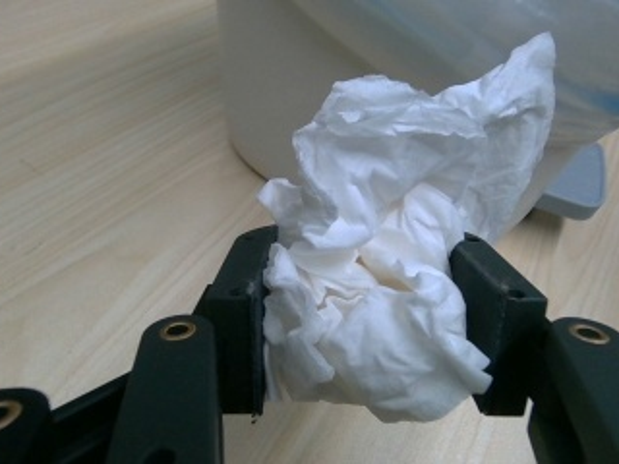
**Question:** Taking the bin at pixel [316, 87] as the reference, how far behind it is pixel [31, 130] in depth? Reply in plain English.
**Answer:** In this image, pixel [31, 130] is behind the bin at pixel [316, 87] by roughly 6.5 cm.

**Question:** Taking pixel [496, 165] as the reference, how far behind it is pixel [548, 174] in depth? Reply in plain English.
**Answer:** In this image, pixel [548, 174] is behind pixel [496, 165] by roughly 8.5 cm.

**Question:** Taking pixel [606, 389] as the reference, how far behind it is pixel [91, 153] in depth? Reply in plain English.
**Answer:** In this image, pixel [91, 153] is behind pixel [606, 389] by roughly 17.7 cm.

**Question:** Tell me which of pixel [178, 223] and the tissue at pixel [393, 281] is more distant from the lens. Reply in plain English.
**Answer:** Checking pixel [178, 223] against the tissue at pixel [393, 281], the farther from the camera turns out to be pixel [178, 223].

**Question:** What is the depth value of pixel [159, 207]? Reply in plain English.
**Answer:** The scene depth at pixel [159, 207] is 21.2 cm.

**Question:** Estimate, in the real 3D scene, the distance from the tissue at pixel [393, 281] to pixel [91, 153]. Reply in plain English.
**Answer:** The tissue at pixel [393, 281] and pixel [91, 153] are 20.7 cm apart.

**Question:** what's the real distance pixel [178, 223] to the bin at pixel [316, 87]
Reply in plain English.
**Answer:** Measured in 3D, the distance from pixel [178, 223] to the bin at pixel [316, 87] is 9.3 cm.

